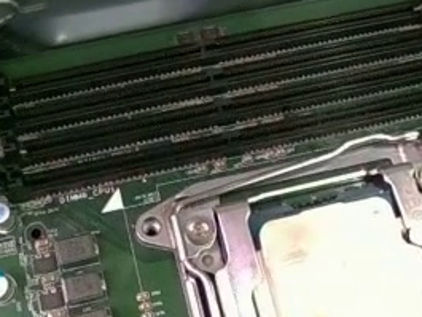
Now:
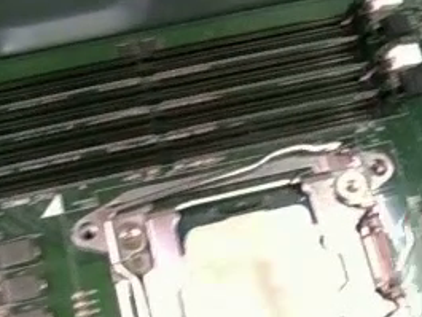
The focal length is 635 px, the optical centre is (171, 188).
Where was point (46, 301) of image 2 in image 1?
[108, 303]
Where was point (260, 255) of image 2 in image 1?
[340, 251]
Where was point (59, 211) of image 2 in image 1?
[120, 205]
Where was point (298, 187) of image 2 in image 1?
[376, 178]
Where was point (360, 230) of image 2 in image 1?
out of view
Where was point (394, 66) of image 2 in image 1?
out of view
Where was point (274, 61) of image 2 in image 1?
[344, 48]
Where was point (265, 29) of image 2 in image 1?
[333, 16]
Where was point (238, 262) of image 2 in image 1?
[316, 258]
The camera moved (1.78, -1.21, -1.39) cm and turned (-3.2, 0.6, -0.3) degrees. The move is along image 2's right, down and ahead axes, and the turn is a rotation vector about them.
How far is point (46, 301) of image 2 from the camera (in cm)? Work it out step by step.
In image 1: (108, 303)
Lens distortion: small
Corrected for the turn = (108, 303) rotated by (3.2, -0.6, 0.3) degrees = (101, 266)
Disparity in x = 101 - 46 = 55 px
Pixels from centre = 101 - 171 = -70 px
Depth = (focal length * move right - pixels from centre * move ahead) / disparity = (635 * 1.78 - (-70) * (-1.39)) / 55 = (1130.3 - 97.3) / 55 = 1033 / 55 = 18.8 cm
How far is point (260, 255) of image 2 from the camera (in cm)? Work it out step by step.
In image 1: (340, 251)
Lens distortion: small
Corrected for the turn = (340, 251) rotated by (3.2, -0.6, 0.3) degrees = (332, 216)
Disparity in x = 332 - 260 = 72 px
Pixels from centre = 332 - 171 = 161 px
Depth = (focal length * move right - pixels from centre * move ahead) / disparity = (635 * 1.78 - 161 * (-1.39)) / 72 = (1130.3 - (-223.79)) / 72 = 1354.09 / 72 = 18.8 cm
